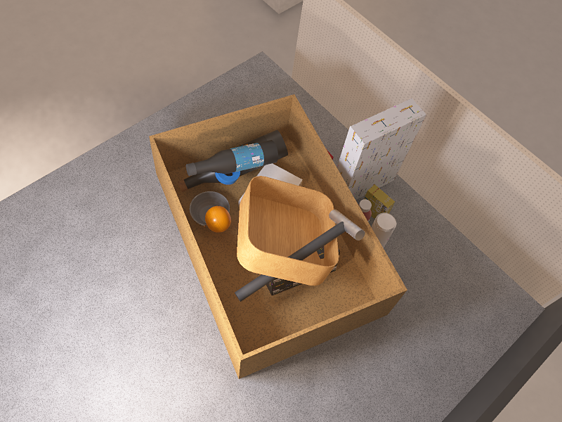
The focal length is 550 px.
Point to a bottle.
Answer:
(237,159)

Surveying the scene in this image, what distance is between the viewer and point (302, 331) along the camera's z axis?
116.0 cm

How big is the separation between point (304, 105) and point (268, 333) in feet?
2.358

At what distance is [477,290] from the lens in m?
1.430

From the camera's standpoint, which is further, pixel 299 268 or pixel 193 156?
pixel 193 156

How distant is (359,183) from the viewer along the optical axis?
1446 millimetres

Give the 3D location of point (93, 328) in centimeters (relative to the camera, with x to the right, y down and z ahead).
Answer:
(-44.0, 27.6, 129.3)

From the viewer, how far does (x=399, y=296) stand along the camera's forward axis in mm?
1250

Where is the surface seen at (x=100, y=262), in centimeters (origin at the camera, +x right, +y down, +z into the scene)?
(-44.9, 12.9, 137.4)

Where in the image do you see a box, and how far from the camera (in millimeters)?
[378, 147], 1321 millimeters

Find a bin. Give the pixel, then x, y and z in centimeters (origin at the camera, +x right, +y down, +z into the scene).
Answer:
[284, 231], at (0.9, 4.9, 134.0)

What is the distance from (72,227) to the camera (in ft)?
4.639

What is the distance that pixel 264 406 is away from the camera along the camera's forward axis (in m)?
1.242

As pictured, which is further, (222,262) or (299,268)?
(222,262)

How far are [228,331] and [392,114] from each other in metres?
0.630

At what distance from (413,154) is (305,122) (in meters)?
0.479

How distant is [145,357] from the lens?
50.04 inches

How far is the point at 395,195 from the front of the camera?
5.091ft

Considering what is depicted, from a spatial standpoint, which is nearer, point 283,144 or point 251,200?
point 251,200

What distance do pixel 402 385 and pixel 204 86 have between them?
101.9cm
